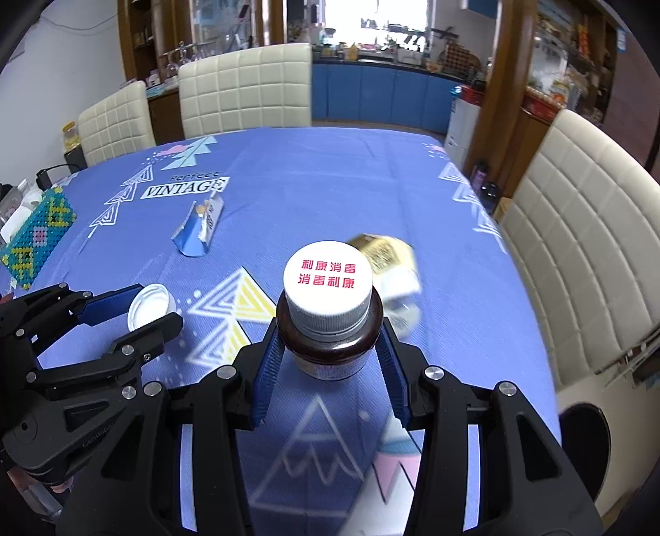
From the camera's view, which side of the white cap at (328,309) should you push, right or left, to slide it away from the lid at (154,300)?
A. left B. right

A

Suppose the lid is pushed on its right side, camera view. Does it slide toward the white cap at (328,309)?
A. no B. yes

A

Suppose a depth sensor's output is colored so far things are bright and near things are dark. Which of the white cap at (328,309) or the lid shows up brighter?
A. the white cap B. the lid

B

